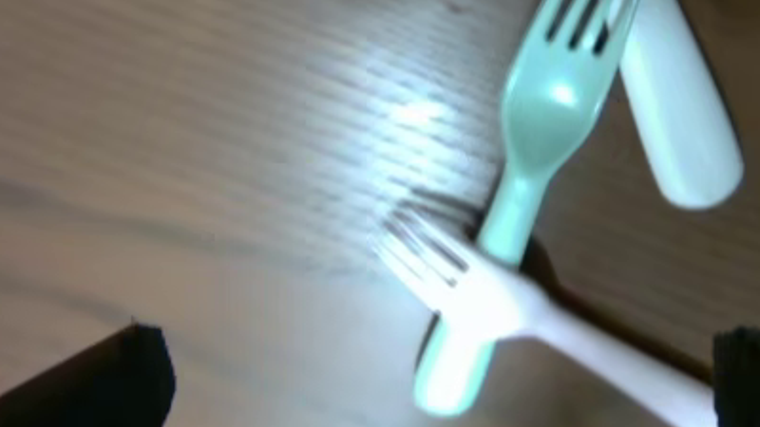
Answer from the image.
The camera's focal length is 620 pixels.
Q1. which direction does the white handle located at 683,122 need to be dragged to reach the fork located at 565,67, right or left?
A1. Left.

Q2. After a forward step of 4 inches, would the gripper's fingertips sit beyond the fork located at 565,67?
A2. Yep.

Q3. Moving forward 6 inches, would the gripper's fingertips go farther than the white handle located at 683,122?
A3. Yep.

